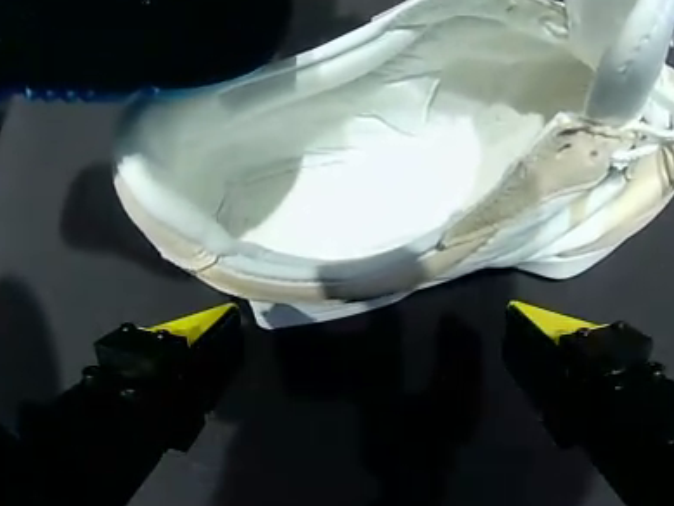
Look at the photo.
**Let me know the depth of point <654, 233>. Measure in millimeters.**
166 millimeters.

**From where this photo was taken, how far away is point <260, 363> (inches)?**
7.1 inches.

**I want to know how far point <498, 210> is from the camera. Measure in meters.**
0.085 meters.

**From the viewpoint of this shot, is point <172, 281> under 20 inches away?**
Yep.

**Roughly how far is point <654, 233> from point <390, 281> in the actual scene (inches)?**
7.6 inches.

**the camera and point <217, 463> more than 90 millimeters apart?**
Yep.

